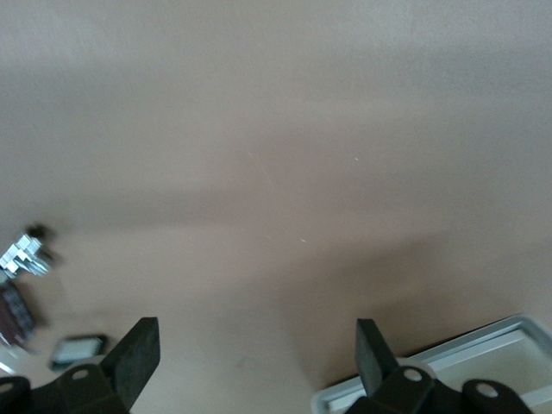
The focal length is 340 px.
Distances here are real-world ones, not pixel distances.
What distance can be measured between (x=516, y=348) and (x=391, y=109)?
0.324 m

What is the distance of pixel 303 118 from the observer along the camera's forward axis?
28.7 centimetres

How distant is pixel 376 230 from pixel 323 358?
0.608ft

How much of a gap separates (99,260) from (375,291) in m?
0.295

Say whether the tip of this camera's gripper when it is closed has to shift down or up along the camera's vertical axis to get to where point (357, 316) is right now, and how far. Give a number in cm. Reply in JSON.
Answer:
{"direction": "down", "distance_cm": 6.2}

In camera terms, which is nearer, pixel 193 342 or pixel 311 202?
pixel 311 202

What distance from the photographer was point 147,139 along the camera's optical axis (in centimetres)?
28.5

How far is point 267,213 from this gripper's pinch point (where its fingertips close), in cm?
17.0

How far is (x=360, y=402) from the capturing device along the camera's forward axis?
8.5cm

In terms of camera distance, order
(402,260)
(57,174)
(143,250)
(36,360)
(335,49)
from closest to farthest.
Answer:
(335,49), (57,174), (143,250), (402,260), (36,360)

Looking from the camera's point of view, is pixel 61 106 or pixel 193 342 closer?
pixel 61 106

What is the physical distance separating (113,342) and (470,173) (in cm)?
42.3

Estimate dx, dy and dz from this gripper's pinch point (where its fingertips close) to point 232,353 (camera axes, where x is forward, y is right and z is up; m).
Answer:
(0.236, -0.045, -0.109)

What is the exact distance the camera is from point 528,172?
1.066 ft

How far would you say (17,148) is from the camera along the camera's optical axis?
0.920 feet

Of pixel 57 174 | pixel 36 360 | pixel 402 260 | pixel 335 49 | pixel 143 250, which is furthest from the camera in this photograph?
pixel 36 360

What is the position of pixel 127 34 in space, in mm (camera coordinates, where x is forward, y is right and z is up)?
(250, -114, 134)

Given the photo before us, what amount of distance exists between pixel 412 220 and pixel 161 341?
1.014 feet

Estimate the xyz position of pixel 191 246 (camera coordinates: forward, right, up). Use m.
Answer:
(0.333, -0.087, -0.035)

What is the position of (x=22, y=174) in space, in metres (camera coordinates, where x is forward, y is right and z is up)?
(0.290, -0.224, 0.032)

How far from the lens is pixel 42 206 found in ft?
0.997

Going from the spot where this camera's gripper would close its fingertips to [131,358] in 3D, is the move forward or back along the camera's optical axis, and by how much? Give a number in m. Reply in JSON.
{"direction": "back", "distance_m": 0.041}

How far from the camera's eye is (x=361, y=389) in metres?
0.413

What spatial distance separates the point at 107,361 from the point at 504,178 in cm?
36.2

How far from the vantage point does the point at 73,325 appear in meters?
0.365

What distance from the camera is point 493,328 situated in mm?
403

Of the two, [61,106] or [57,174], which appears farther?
[57,174]
